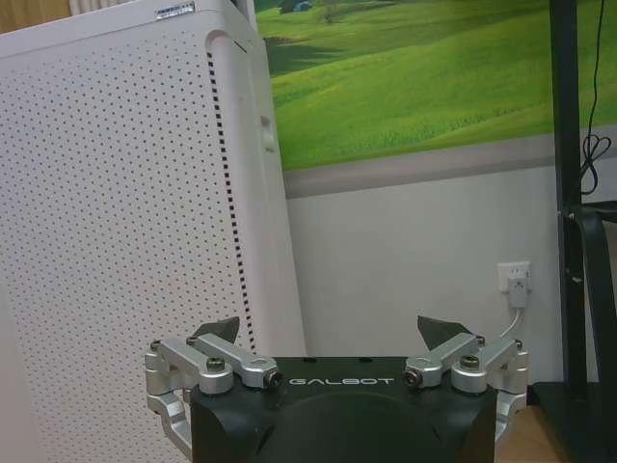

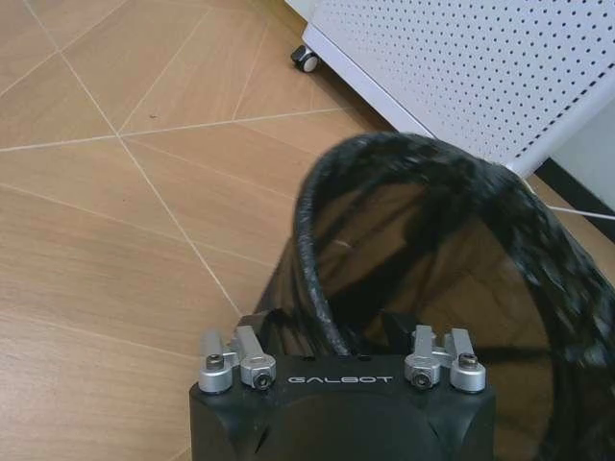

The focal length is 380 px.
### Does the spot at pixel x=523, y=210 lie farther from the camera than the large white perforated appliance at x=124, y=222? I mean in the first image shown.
Yep.

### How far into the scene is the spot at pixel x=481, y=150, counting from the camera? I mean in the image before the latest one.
41.1 in.

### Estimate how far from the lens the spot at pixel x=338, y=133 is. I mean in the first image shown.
43.7 in.

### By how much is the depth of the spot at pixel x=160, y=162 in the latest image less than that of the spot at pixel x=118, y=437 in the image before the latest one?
9.0 in.

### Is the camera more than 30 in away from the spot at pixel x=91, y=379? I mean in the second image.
Nope.

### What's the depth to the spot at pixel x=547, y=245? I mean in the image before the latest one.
41.4 in.

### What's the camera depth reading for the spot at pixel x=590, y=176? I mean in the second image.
40.3 in.

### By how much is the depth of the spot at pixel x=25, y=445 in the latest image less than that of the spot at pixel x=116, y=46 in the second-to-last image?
13.5 in.

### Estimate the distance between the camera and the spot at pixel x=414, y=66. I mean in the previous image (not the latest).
41.0 in.

